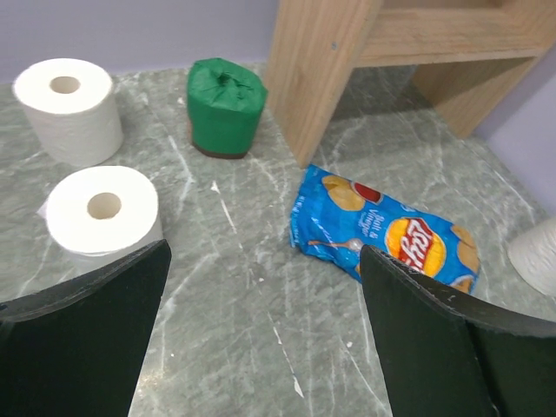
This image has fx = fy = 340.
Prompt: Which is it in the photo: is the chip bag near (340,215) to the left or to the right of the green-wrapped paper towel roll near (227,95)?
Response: Right

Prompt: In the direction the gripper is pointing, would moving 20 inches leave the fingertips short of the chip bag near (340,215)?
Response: No

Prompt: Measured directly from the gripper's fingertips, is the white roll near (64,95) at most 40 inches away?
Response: Yes

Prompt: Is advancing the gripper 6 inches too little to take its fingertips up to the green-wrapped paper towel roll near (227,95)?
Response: Yes

